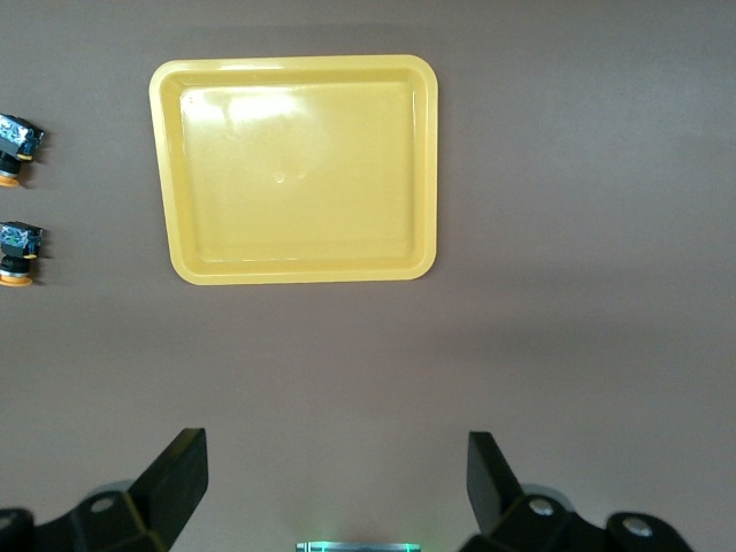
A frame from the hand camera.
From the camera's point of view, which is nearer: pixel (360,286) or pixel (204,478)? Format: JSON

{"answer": "pixel (204,478)"}

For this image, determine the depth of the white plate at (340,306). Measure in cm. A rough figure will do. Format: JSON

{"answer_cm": null}

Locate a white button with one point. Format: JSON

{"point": null}

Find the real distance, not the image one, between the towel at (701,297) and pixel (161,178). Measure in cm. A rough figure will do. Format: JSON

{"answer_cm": null}

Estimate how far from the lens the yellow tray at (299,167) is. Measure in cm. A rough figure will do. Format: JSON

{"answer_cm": 56}

